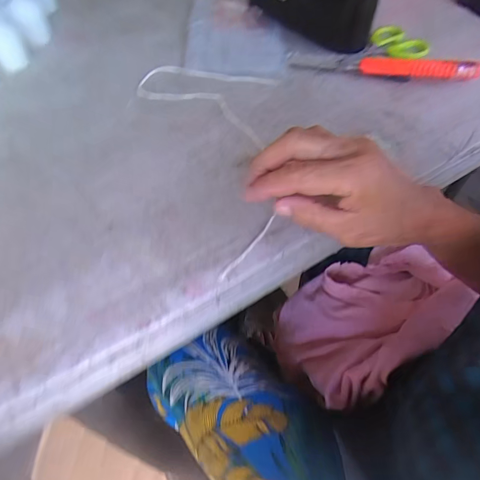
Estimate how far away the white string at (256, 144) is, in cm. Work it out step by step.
Edges: (155, 68), (240, 262)
Physical span: about 19.4 cm
Apparent span = sqrt((240 - 155)^2 + (262 - 68)^2) = 212 px
Focal length: about 360 px
Depth = focal length * physical span / apparent span = 360 * 19.4 / 212 = 32.9 cm
